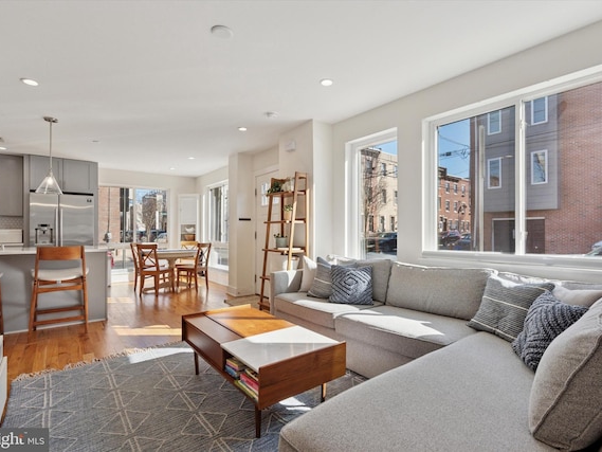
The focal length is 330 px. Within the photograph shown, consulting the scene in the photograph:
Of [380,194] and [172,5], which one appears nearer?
[172,5]

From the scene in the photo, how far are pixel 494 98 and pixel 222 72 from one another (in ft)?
7.54

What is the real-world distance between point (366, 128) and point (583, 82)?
6.41ft

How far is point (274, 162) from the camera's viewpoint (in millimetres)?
5366

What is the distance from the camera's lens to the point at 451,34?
2.24 m

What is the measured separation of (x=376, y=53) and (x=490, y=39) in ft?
2.65

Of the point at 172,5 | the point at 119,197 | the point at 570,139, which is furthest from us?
the point at 119,197

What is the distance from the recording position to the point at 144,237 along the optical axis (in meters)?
7.63

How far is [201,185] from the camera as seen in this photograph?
7.92 m

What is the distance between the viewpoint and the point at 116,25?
218cm

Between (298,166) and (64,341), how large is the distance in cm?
317

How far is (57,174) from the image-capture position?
5999mm

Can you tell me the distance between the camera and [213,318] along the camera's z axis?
2.67m

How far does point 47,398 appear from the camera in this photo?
88.1 inches

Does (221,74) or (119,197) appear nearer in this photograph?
(221,74)

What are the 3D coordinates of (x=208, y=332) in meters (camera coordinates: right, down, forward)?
(-0.63, 0.74, 2.30)

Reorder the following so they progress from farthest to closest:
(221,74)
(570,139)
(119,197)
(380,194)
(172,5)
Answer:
(119,197) > (380,194) > (221,74) > (570,139) > (172,5)

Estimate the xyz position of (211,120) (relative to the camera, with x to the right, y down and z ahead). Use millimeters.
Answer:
(-1091, -1292, 4048)

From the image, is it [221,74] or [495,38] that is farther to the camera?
[221,74]

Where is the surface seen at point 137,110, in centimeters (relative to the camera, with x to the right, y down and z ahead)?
(-181, -128, 372)

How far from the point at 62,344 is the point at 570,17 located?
4923 mm

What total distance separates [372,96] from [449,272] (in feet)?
6.27

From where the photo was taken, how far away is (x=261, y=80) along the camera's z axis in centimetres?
298
